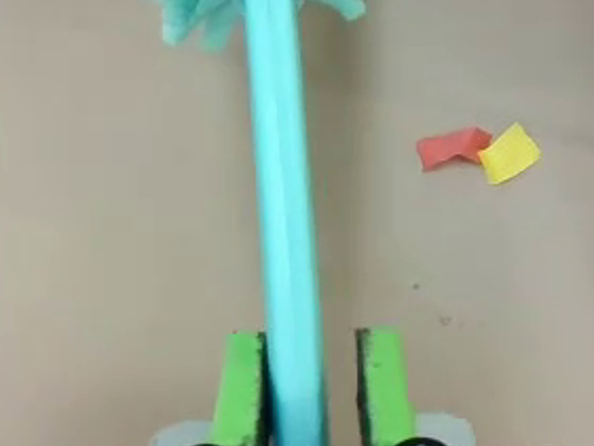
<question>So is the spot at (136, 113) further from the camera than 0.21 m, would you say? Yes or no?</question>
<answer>yes</answer>
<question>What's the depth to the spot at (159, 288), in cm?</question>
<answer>The spot at (159, 288) sits about 46.4 cm away.</answer>
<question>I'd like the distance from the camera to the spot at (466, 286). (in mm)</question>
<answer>424 mm or so.</answer>
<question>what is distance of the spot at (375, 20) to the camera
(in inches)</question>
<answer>It's 17.4 in away.</answer>
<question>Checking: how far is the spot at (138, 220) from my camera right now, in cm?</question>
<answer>The camera is 47.0 cm from the spot at (138, 220).</answer>
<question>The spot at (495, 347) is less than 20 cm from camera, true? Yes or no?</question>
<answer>no</answer>
